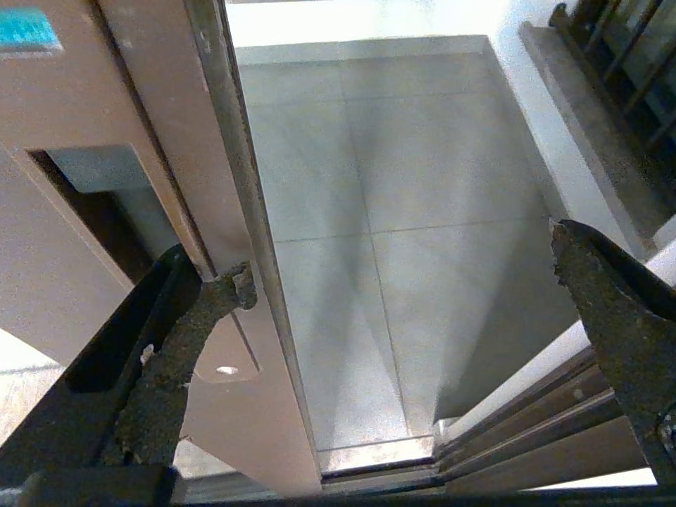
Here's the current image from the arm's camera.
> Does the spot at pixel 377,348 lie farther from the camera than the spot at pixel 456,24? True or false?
false
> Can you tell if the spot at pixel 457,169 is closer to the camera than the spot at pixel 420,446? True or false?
false
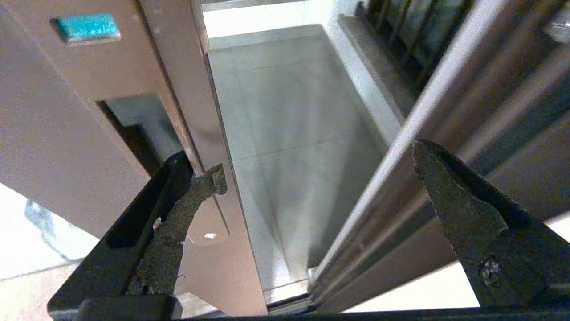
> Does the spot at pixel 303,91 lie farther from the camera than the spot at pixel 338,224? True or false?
true
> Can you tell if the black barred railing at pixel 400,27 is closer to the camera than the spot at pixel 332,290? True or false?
false
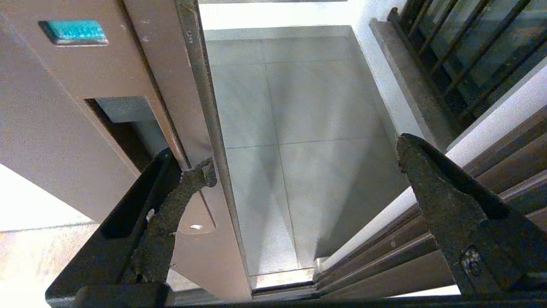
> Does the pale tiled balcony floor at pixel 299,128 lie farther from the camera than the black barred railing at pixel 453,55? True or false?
true
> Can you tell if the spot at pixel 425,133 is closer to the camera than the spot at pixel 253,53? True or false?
true
